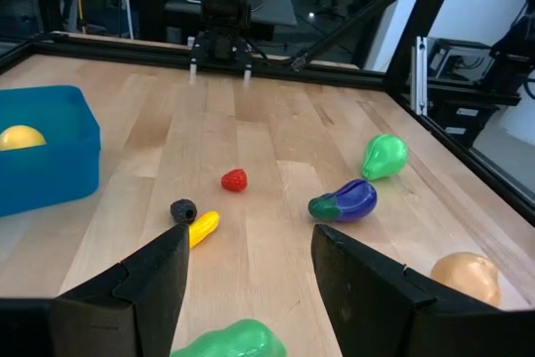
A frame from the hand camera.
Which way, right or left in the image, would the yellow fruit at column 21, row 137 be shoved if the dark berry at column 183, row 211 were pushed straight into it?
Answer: left
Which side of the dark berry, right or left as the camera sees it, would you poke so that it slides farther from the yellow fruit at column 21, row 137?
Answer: left
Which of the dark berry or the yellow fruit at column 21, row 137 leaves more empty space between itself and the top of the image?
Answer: the dark berry
